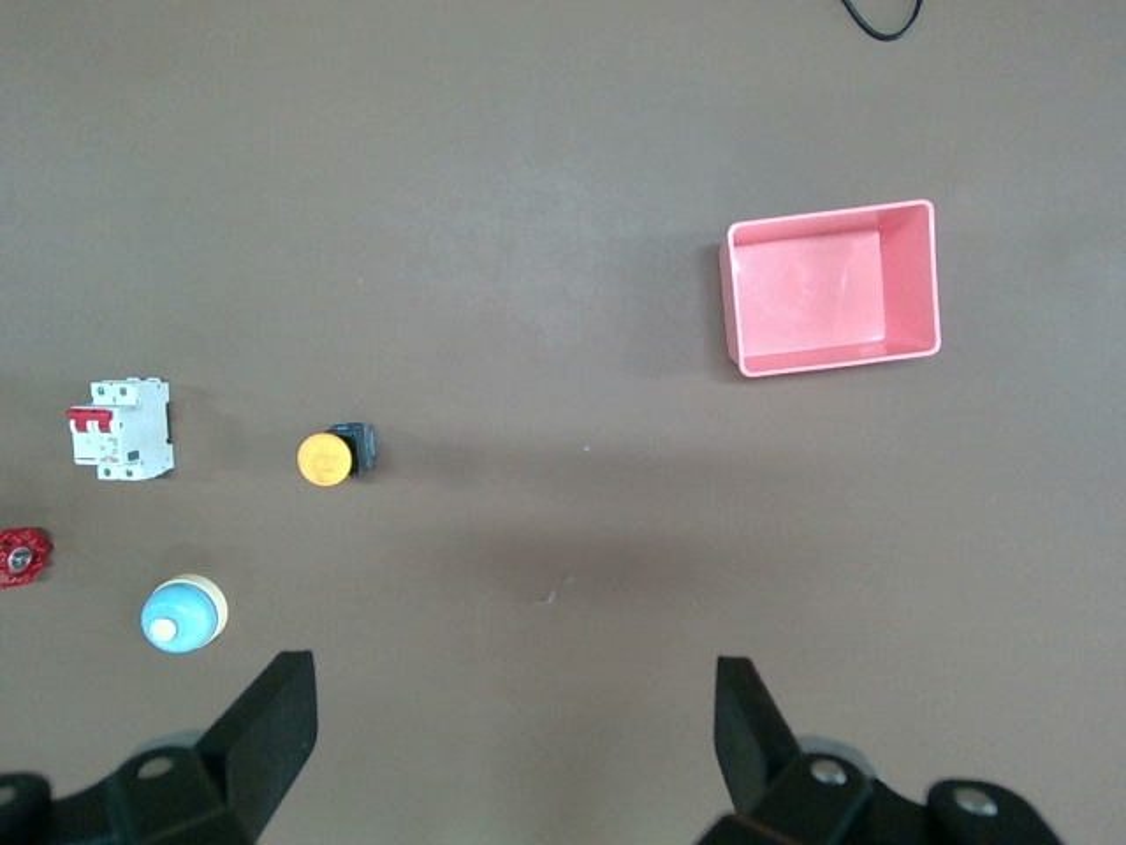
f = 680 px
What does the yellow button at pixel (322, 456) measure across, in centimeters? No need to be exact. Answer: Approx. 4 centimeters
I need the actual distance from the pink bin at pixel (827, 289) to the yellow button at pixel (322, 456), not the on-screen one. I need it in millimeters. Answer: Approx. 412 millimeters
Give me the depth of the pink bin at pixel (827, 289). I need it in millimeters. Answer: Approx. 546 millimeters
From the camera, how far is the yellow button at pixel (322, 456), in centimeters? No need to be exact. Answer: Approx. 49 centimeters
